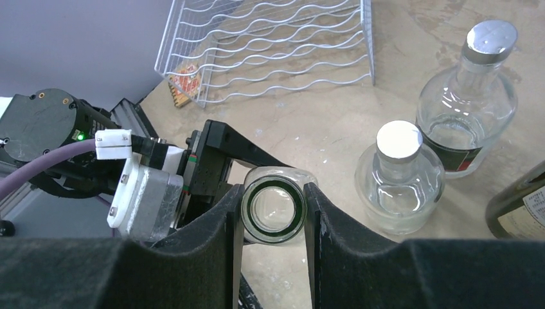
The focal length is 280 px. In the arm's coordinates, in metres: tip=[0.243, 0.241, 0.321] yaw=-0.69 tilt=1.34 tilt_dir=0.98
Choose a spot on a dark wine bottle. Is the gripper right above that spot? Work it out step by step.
Dark wine bottle: at (515, 209)
Going straight down, the gripper lands at: (356, 249)
Gap right in the image ≈ 0.170 m
Gap up in the image ≈ 0.019 m
Image right, in the arm's axes = (cos(yaw), sin(yaw)) = (cos(-0.69), sin(-0.69)) = (0.771, -0.637)
Image up, in the arm's axes = (-sin(yaw), cos(yaw)) = (0.637, 0.771)
Move = gap right × image right + gap up × image up = 0.170 × (0.771, -0.637) + 0.019 × (0.637, 0.771) = (0.143, -0.094) m
New position = tip + move = (0.243, 0.241) + (0.143, -0.094) = (0.386, 0.147) m
Distance to move = √(0.143² + (-0.094)²) = 0.171 m
Lined up (within 0.02 m)? 0.171 ≥ 0.02, so no
